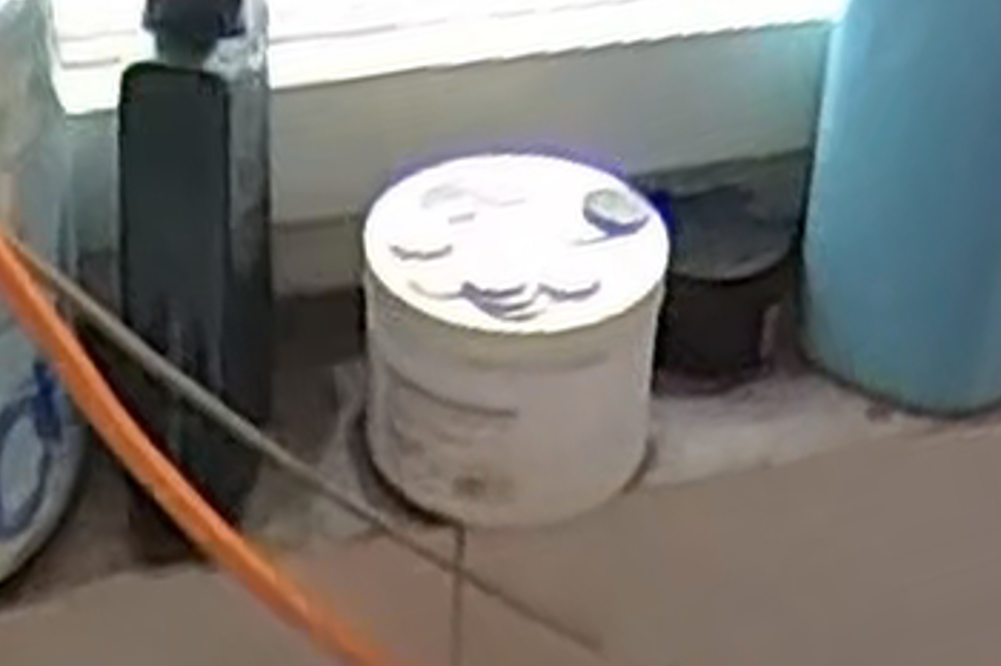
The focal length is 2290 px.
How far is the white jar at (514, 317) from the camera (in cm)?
65.1
